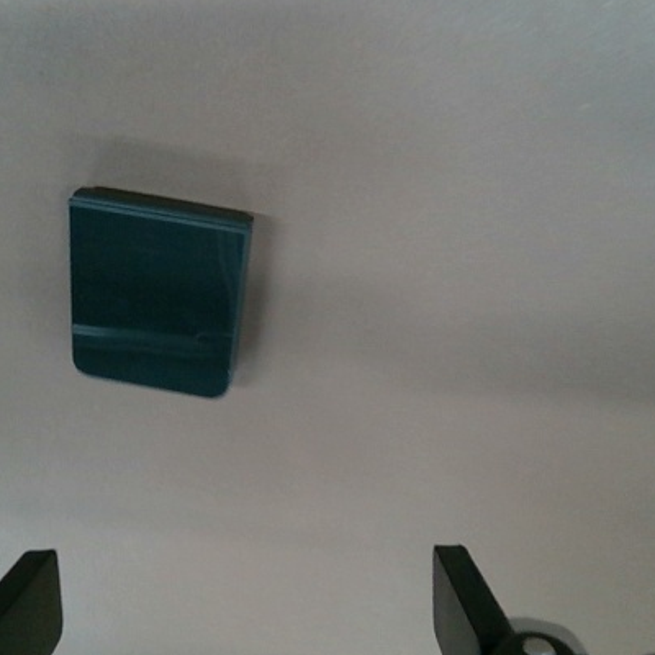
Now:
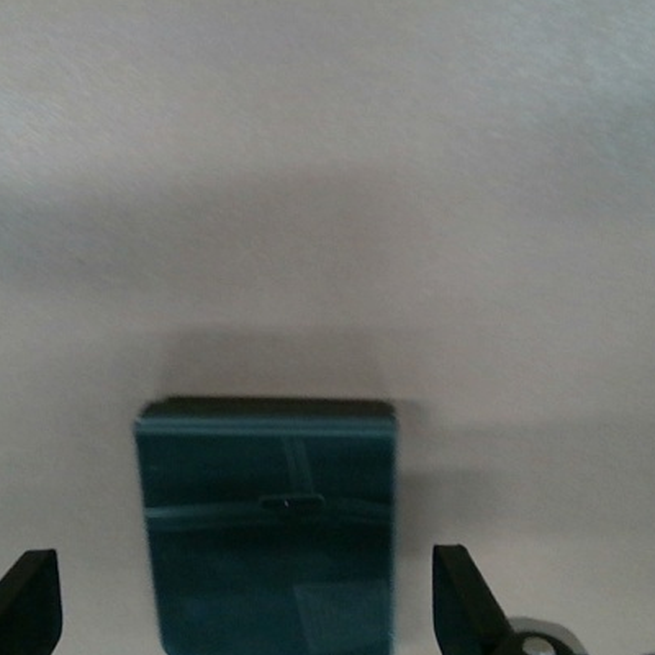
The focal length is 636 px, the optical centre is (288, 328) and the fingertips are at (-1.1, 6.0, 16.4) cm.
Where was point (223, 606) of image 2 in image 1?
[117, 336]
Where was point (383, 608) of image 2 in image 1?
[225, 353]
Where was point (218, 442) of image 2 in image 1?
[126, 220]
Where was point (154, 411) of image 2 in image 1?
[84, 193]
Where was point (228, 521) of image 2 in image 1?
[127, 278]
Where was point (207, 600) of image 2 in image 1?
[107, 331]
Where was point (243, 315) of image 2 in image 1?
[155, 134]
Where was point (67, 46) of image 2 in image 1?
out of view
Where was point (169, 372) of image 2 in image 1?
[96, 168]
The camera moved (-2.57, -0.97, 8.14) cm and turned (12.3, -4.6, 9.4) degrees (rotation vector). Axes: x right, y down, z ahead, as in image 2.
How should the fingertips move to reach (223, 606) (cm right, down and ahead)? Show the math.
In image 1: (117, 336)
Lens distortion: small
With the camera's turn undone = (117, 336) rotated by (-12.3, 4.6, -9.4) degrees = (181, 498)
Shift in y = 498 - 606 = -108 px
Pixels from centre = 498 - 328 = 170 px
Depth = (focal length * move down - pixels from centre * move ahead) / shift = (636 * (-0.97) - 170 * 8.14) / (-108) = (-616.92 - 1383.8) / (-108) = -2000.72 / (-108) = 18.5 cm
Right of the camera = (x - centre x) * depth / focal length = (223 - 288) * 18.5 / 636 = -1.9 cm
Down from the camera = (y - centre y) * depth / focal length = (606 - 328) * 18.5 / 636 = 8.1 cm
Offset = (right, down, depth) - fingertips = (-1.9, 8.1, 18.5) - (-1.1, 6.0, 16.4) = (-0.8, 2.1, 2.1) cm
Would the fingertips close on that exact spot? no
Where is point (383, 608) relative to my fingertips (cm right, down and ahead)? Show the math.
In image 1: (225, 353)
Lens distortion: small
With the camera's turn undone = (225, 353) rotated by (-12.3, 4.6, -9.4) degrees = (291, 498)
Shift in y = 498 - 608 = -110 px
Pixels from centre = 498 - 328 = 170 px
Depth = (focal length * move down - pixels from centre * move ahead) / shift = (636 * (-0.97) - 170 * 8.14) / (-110) = (-616.92 - 1383.8) / (-110) = -2000.72 / (-110) = 18.2 cm
Right of the camera = (x - centre x) * depth / focal length = (383 - 288) * 18.2 / 636 = 2.7 cm
Down from the camera = (y - centre y) * depth / focal length = (608 - 328) * 18.2 / 636 = 8.0 cm
Offset = (right, down, depth) - fingertips = (2.7, 8.0, 18.2) - (-1.1, 6.0, 16.4) = (3.8, 2.0, 1.8) cm
Would the fingertips close on that exact spot? no
